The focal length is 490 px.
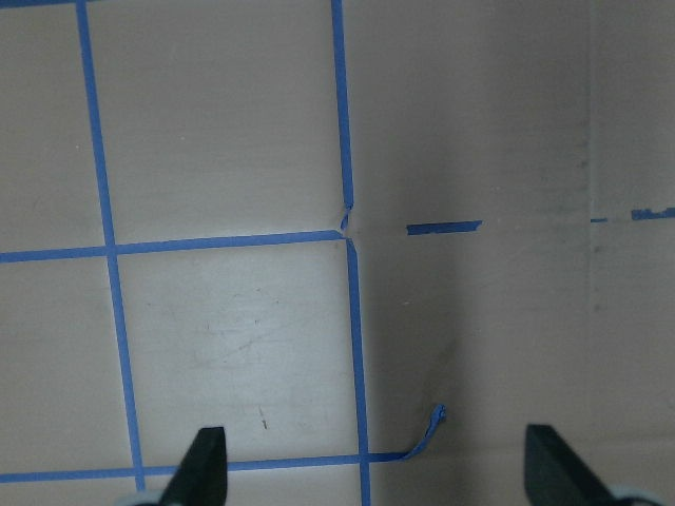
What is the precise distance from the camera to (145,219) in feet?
1.600

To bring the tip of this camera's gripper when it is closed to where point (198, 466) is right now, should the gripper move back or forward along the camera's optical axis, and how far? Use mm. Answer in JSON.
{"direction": "back", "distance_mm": 40}

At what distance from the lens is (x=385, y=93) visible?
18.48 inches

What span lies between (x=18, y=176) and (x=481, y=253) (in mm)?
468

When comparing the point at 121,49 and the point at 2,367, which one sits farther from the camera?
the point at 2,367

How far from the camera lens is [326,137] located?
18.70 inches

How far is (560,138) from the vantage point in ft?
1.558

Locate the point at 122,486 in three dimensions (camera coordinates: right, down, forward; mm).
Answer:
(-237, 254, 526)

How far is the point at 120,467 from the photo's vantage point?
0.524 metres

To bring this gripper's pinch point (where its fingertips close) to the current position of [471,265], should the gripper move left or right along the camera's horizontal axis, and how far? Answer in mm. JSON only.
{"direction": "right", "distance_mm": 119}

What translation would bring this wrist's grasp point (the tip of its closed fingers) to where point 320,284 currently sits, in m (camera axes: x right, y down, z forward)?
(-0.034, -0.026, 0.335)

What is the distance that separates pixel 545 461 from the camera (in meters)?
0.130

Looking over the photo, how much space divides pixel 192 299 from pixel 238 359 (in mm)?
78

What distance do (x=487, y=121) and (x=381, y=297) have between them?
20.2cm

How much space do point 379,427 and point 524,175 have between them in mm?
299

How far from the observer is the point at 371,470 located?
0.523 m

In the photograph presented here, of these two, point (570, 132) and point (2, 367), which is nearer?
point (570, 132)

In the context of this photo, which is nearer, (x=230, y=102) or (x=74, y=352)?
(x=230, y=102)

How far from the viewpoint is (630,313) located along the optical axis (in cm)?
49.8

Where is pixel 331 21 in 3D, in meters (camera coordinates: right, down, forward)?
(-0.010, -0.218, 0.461)

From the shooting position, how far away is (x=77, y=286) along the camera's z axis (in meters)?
0.497

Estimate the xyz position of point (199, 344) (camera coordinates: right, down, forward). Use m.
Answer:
(-0.147, 0.095, 0.505)

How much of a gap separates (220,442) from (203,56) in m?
0.419

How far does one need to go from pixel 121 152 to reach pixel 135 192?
41 mm

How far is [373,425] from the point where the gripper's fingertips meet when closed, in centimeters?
37.7
